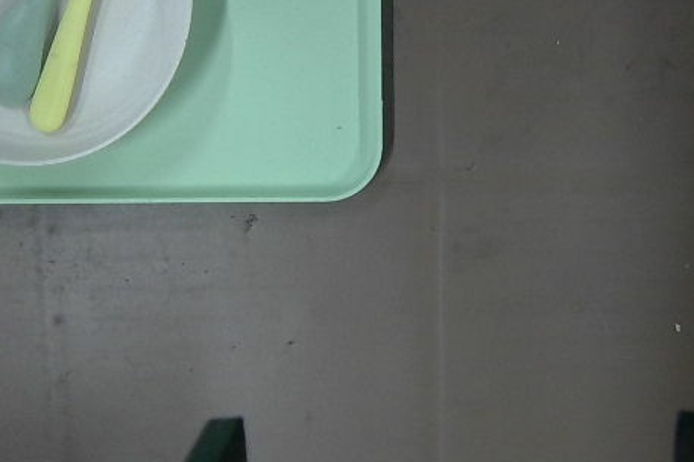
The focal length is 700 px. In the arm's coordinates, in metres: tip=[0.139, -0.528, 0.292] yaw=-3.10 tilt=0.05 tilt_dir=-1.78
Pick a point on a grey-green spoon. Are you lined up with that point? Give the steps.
Grey-green spoon: pixel (17, 41)
Spot straight below the gripper: (420, 247)
Error right in the image ≈ -0.242 m
Error up in the image ≈ 0.132 m
Image right, in the arm's axes = (cos(yaw), sin(yaw)) = (cos(-3.10), sin(-3.10)) = (-0.999, -0.042)
Image up, in the arm's axes = (-sin(yaw), cos(yaw)) = (0.042, -0.999)
Move = error right * image right + error up * image up = -0.242 * (-0.999, -0.042) + 0.132 * (0.042, -0.999) = (0.247, -0.122) m
Goal = tip + move = (0.139, -0.528) + (0.247, -0.122) = (0.386, -0.650) m
Length of the move = sqrt(0.247^2 + (-0.122)^2) = 0.275 m
Lined up (within 0.02 m)? 0.275 >= 0.02, so no
